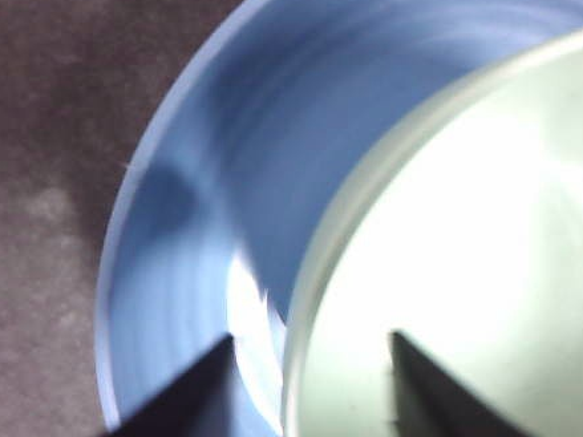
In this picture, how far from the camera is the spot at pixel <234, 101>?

Depth: 5.4 in.

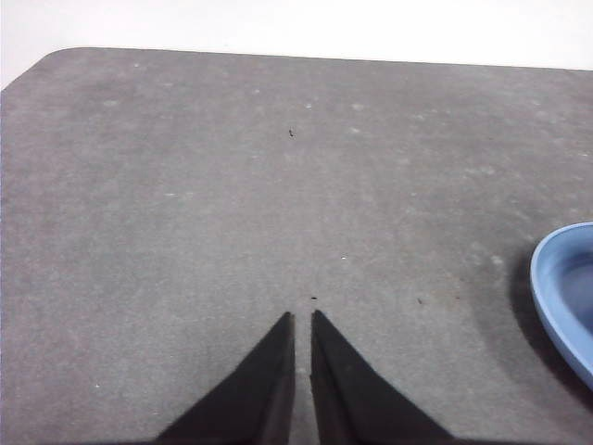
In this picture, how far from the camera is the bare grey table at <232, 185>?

Depth: 15.2 in.

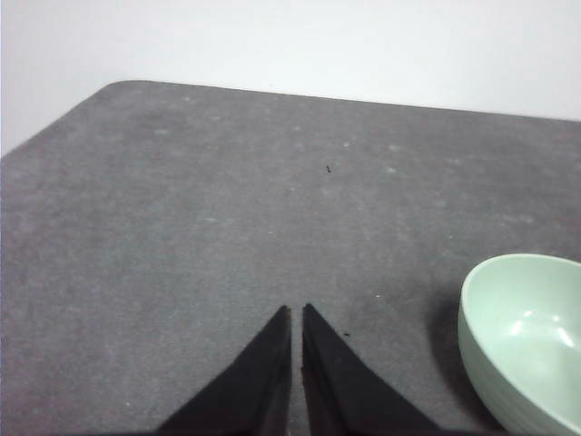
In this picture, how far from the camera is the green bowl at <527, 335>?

Depth: 11.0 in.

